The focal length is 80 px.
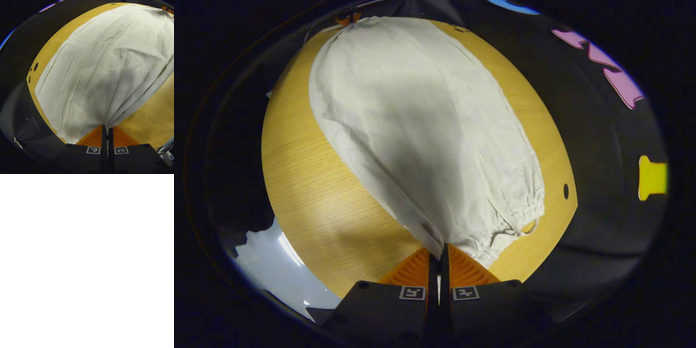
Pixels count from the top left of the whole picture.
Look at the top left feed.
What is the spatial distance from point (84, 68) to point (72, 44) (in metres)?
0.14

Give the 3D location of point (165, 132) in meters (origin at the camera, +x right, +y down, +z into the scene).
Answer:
(0.152, 0.111, 0.077)

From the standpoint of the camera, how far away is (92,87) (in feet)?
0.57

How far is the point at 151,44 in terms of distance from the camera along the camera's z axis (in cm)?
11.8

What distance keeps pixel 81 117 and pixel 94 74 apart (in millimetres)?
112

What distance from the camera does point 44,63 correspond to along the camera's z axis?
13.32 inches

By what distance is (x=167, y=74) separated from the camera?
95 mm

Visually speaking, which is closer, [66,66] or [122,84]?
[122,84]

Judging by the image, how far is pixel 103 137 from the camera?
0.09 meters

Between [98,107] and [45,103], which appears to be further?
[45,103]

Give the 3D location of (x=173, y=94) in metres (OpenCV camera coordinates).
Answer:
(0.162, 0.015, 0.085)

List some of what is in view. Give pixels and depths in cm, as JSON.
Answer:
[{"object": "worktop", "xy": [169, 103], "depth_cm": 8.8}, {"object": "pale trousers", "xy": [108, 68], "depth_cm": 16.2}]

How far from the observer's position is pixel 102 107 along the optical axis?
0.495 ft

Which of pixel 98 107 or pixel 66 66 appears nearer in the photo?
pixel 98 107

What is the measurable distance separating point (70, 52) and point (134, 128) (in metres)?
0.29

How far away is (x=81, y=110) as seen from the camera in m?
0.17

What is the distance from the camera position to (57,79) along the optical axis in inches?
9.46

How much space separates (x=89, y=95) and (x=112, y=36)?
178 mm
